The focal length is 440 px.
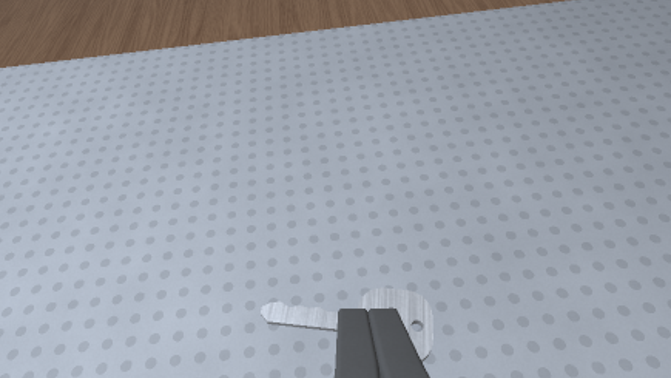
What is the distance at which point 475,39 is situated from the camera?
260mm

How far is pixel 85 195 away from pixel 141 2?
1.713m

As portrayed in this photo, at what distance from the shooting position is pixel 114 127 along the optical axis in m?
0.226

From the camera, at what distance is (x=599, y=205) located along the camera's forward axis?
0.596 ft

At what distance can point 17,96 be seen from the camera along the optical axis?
0.248 m

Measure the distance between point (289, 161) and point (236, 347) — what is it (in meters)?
0.087

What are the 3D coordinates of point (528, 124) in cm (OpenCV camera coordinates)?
(9.1, -3.0, 21.3)

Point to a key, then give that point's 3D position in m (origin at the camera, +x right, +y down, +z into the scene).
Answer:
(374,298), at (0.013, 0.038, 0.156)

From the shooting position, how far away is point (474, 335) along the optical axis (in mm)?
150

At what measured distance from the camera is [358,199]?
0.189 m

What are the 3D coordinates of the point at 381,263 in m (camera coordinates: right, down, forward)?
(0.017, 0.028, 0.169)

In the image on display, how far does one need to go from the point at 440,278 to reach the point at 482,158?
6.5 centimetres

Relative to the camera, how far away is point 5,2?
66.67 inches

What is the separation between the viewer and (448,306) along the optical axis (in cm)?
15.7
